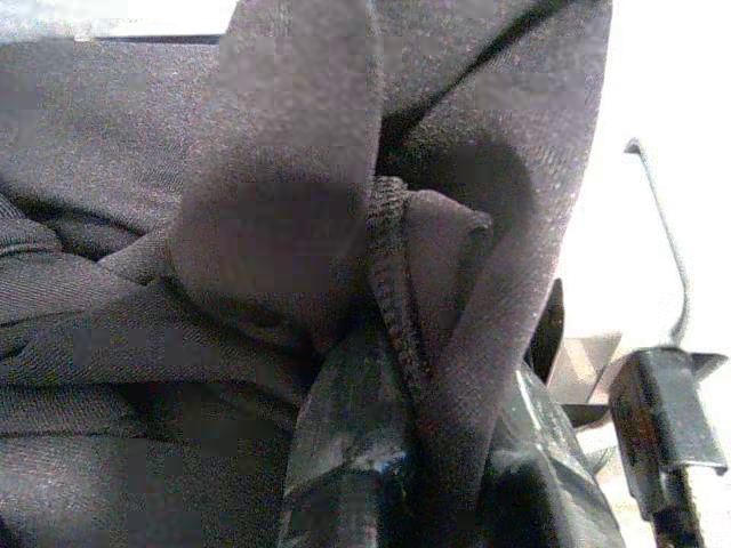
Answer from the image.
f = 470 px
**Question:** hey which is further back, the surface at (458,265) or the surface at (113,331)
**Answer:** the surface at (113,331)

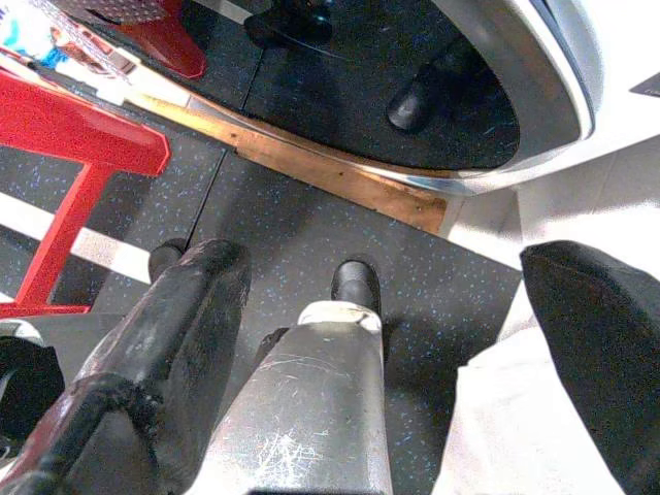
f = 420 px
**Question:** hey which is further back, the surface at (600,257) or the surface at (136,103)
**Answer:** the surface at (136,103)

